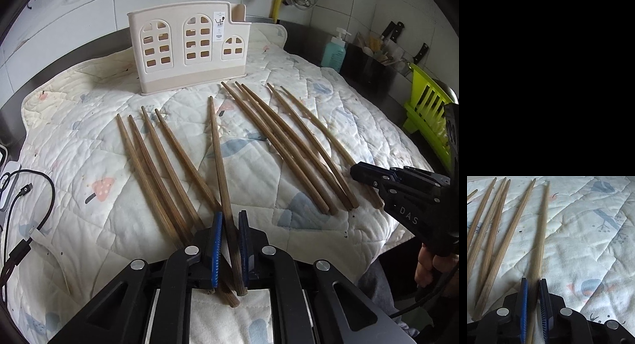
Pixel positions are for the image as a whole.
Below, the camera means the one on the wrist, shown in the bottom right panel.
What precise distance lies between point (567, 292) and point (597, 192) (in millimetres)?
175

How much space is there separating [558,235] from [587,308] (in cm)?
8.3

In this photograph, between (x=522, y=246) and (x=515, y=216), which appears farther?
(x=515, y=216)

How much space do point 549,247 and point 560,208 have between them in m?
0.07

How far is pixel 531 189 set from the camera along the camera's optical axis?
0.726 feet

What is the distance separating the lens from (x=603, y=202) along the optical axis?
7.98 inches

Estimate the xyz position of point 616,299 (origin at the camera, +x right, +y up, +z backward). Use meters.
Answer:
(0.056, -0.035, -0.119)

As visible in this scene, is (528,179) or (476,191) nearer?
(476,191)

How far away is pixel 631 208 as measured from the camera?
199mm

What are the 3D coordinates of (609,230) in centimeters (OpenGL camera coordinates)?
(7.0, 3.3, -16.9)

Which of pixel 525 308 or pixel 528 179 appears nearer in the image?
pixel 525 308

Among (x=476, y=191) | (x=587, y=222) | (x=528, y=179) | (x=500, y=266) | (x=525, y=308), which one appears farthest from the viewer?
(x=528, y=179)

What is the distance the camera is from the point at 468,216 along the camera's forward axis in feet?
0.60

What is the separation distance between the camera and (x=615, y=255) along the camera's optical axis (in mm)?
149

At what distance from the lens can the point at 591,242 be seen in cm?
15.8

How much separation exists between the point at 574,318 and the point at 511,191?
0.21 meters

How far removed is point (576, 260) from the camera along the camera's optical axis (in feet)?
0.47

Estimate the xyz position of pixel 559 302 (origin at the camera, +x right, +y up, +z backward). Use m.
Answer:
(0.005, -0.025, -0.088)

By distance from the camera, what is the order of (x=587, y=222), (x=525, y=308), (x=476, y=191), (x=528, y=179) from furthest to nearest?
(x=528, y=179), (x=476, y=191), (x=587, y=222), (x=525, y=308)

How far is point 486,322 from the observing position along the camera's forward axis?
0.06 meters

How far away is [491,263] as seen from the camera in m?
0.14

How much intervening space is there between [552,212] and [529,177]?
0.12 metres

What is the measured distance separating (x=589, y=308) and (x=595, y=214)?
0.12m
